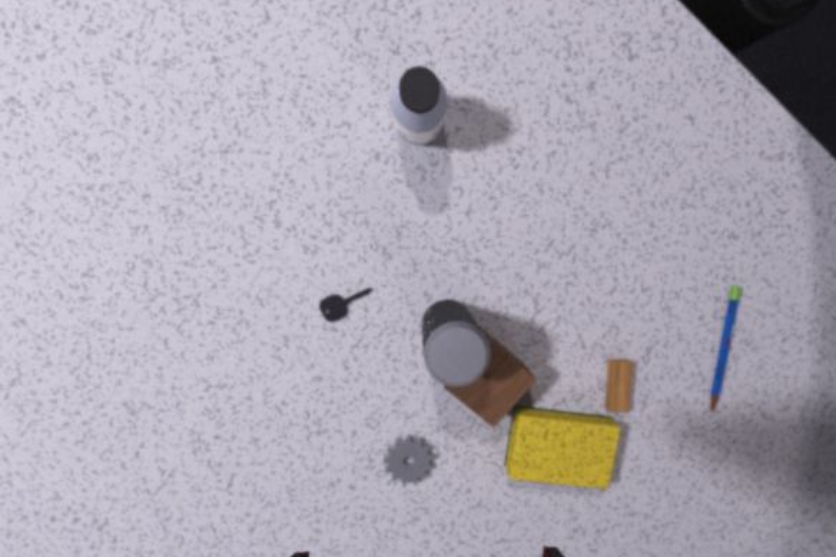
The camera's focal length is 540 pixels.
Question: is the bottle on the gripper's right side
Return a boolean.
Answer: false

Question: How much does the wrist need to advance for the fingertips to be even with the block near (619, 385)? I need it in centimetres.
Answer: 40.1 cm

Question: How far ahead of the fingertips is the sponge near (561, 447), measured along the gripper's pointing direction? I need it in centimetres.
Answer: 37.7 cm

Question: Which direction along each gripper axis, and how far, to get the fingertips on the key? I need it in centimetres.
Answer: left by 10.5 cm, up by 1.7 cm, forward by 39.1 cm

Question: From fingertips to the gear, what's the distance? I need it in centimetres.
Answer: 41.5 cm

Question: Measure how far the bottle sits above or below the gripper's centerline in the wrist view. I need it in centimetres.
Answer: up by 18.1 cm

